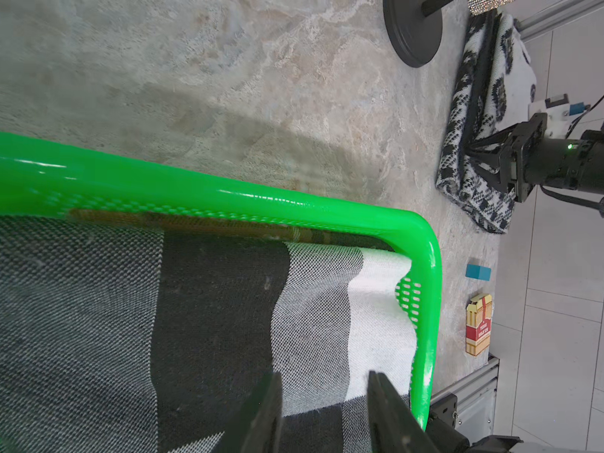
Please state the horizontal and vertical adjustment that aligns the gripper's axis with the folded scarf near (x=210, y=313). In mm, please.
left: 76 millimetres, then down: 27 millimetres

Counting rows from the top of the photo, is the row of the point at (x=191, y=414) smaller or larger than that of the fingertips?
larger

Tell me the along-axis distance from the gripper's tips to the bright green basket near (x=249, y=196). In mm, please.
82 millimetres

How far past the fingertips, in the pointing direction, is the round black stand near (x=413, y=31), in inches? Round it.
14 inches

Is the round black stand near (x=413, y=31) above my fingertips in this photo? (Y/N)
Y

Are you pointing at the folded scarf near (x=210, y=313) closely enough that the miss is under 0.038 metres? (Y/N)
N

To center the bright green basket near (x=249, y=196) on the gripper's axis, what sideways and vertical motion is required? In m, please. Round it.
left: 0.05 metres, then up: 0.04 metres

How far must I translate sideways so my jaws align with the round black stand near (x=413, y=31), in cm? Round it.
right: 11 centimetres

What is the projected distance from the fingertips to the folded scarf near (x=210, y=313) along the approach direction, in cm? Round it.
6 centimetres

